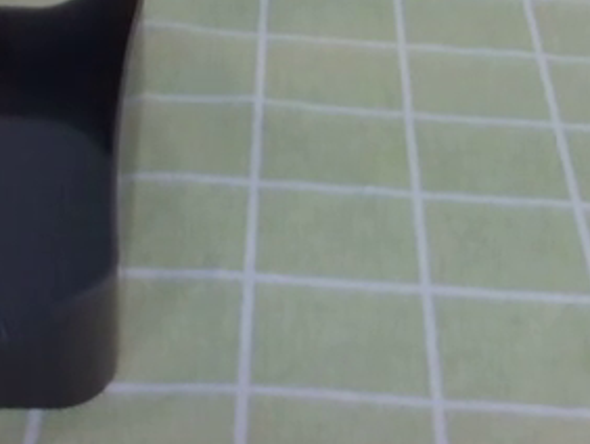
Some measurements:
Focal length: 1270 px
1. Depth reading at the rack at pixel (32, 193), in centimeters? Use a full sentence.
From where the picture was taken, the rack at pixel (32, 193) is about 37 cm away.
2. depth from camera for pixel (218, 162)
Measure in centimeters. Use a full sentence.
From the look of it, pixel (218, 162) is 39 cm from the camera.
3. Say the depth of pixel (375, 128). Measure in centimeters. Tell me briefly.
Pixel (375, 128) has a depth from the camera of 41 cm.
